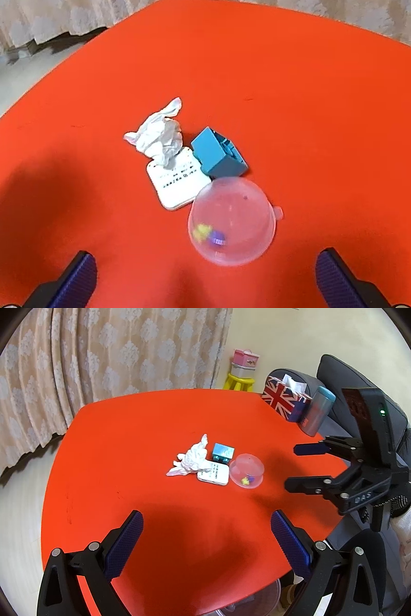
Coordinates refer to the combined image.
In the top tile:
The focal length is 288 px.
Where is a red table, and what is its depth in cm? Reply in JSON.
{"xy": [344, 107], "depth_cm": 25.2}
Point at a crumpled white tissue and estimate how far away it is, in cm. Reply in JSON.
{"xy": [159, 134], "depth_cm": 20.7}
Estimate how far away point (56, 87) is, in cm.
34.2
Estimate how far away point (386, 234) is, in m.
0.175
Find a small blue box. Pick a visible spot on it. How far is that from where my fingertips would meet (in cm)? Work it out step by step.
Where the fingertips would meet: pixel (207, 254), depth ≈ 12.9 cm
Small blue box: pixel (218, 153), depth ≈ 19.5 cm
Forward = object depth - fingertip depth = 19.5 - 12.9 = 6.6 cm
Right of the fingertips ≈ 0.8 cm
Down from the fingertips ≈ -5.1 cm
Straight-line distance = √(forward² + right² + down²) = √(6.6² + 0.8² + (-5.1)²) = 8.4 cm
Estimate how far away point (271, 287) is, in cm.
16.9
